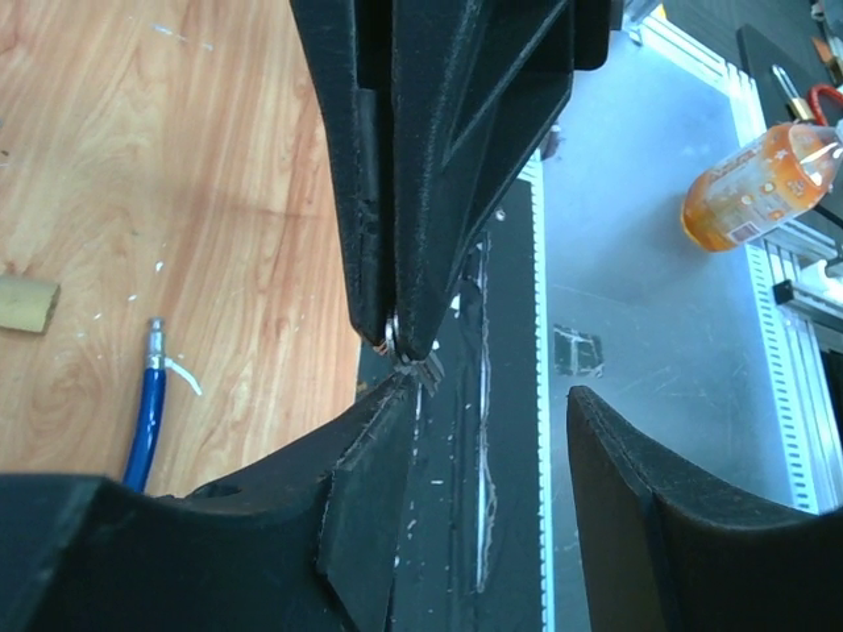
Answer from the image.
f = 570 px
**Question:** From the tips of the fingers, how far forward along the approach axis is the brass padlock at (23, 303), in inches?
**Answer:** About 4.6 in along the axis.

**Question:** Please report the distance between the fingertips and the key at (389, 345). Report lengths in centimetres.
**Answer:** My estimate: 4.5 cm.

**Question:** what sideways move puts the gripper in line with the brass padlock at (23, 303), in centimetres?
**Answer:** Looks like 25.6 cm left.

